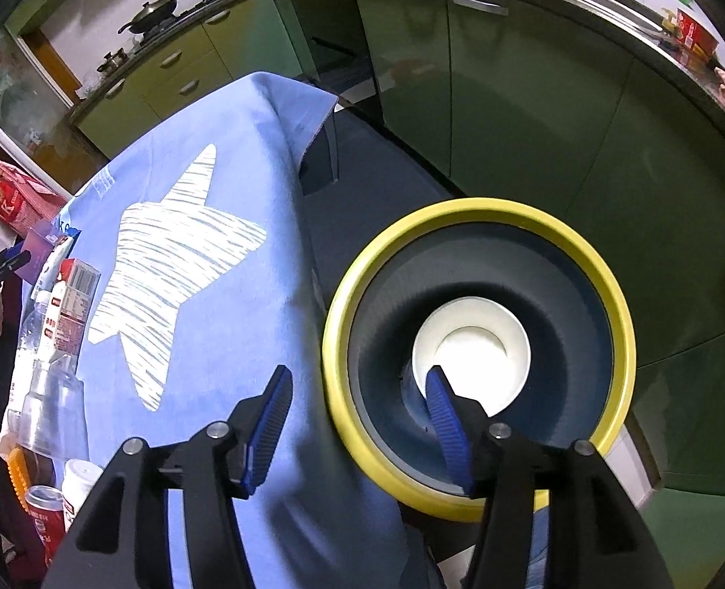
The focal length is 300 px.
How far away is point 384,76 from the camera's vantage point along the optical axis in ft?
2.747

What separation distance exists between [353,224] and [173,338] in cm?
90.6

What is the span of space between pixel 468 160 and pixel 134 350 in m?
0.887

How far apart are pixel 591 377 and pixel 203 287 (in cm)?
30.2

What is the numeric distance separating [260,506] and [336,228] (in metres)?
0.978

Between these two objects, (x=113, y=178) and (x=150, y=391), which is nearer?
(x=150, y=391)

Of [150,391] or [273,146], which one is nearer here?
[150,391]

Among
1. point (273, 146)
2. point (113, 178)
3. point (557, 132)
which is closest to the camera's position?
point (273, 146)

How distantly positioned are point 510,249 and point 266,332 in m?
0.202

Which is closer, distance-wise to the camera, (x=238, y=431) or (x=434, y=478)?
(x=238, y=431)

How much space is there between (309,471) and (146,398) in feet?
0.428

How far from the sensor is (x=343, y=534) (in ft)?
0.414

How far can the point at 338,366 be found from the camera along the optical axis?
0.196m

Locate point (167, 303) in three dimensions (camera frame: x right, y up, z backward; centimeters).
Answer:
(-14.4, -0.6, -18.8)

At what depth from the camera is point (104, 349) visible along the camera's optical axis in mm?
190

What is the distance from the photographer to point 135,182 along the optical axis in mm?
263

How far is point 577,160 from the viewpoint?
0.418 m

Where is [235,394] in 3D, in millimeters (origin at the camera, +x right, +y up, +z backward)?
(-72, -57, -153)

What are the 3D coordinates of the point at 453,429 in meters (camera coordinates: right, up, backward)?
(0.029, -0.042, -0.084)

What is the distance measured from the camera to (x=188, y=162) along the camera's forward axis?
243mm

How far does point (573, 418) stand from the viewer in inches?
7.07

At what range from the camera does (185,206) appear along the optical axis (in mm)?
222

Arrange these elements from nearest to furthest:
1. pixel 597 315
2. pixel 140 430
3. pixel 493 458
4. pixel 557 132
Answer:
pixel 493 458, pixel 140 430, pixel 597 315, pixel 557 132
